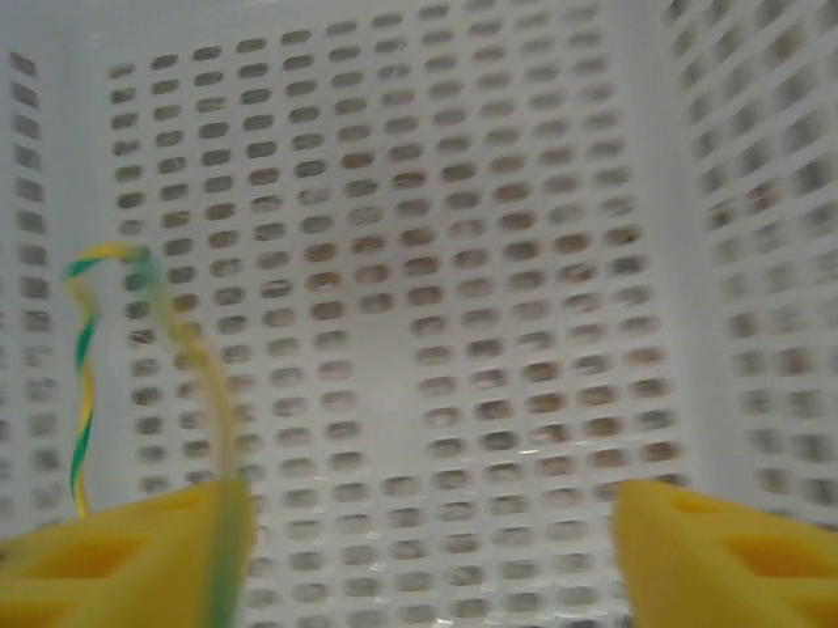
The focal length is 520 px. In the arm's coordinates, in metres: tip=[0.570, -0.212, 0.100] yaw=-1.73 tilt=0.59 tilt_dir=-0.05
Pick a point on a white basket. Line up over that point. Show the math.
White basket: at (502, 251)
Where the gripper would land: (447, 460)
Gap right in the image ≈ 0.018 m
Gap up in the image ≈ 0.064 m
Image right, in the arm's axes = (cos(yaw), sin(yaw)) = (cos(-1.73), sin(-1.73)) = (-0.159, -0.987)
Image up, in the arm's axes = (-sin(yaw), cos(yaw)) = (0.987, -0.159)
Move = gap right · image right + gap up · image up = 0.018 · (-0.159, -0.987) + 0.064 · (0.987, -0.159) = (0.060, -0.028) m
Target = tip + move = (0.570, -0.212) + (0.060, -0.028) = (0.630, -0.240) m
Length of the move = √(0.060² + (-0.028)²) = 0.066 m
Lined up before moving (within 0.02 m)? 0.066 ≥ 0.02, so no
